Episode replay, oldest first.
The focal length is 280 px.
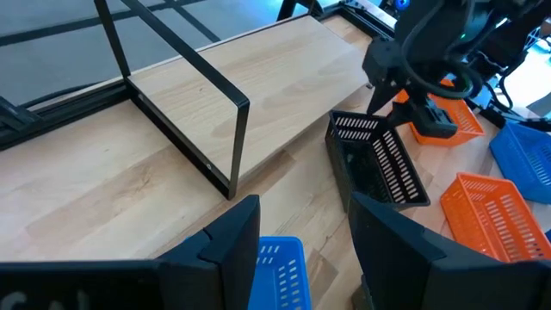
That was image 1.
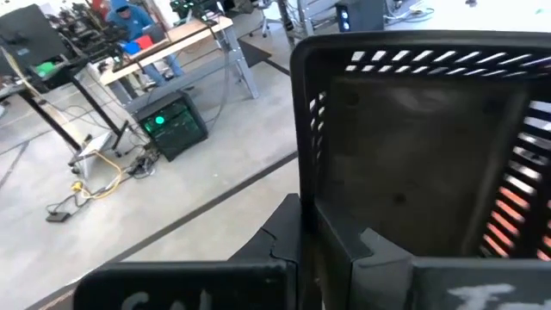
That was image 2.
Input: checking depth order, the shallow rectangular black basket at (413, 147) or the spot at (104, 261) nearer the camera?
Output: shallow rectangular black basket at (413, 147)
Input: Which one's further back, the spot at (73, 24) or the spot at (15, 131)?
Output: spot at (15, 131)
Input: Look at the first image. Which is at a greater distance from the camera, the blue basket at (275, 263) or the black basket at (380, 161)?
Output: black basket
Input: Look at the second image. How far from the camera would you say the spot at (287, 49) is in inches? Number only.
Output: 156.8
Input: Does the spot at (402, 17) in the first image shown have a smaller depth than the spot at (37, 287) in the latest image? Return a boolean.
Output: true
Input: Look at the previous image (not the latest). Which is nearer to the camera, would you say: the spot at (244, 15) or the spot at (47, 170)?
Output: spot at (47, 170)
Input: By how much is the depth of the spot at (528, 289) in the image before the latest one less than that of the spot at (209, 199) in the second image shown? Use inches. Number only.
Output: 83.3
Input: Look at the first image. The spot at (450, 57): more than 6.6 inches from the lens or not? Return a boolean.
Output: true
